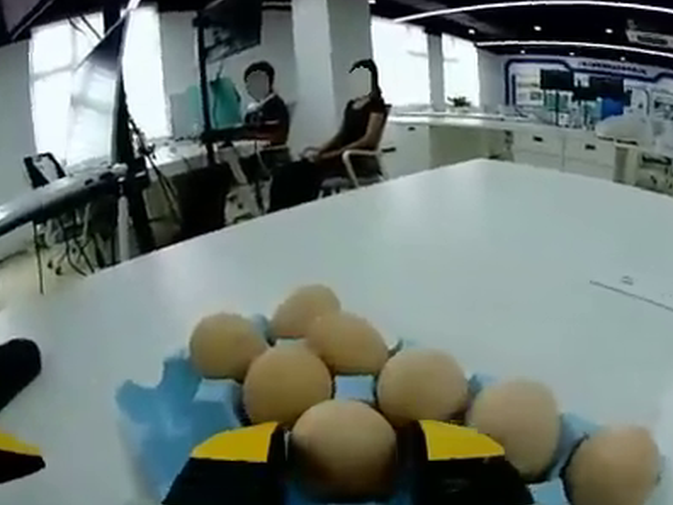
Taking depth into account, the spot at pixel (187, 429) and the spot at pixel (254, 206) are 2005 mm apart.
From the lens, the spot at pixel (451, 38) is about 5482 mm away.
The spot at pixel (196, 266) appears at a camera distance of 398 mm.
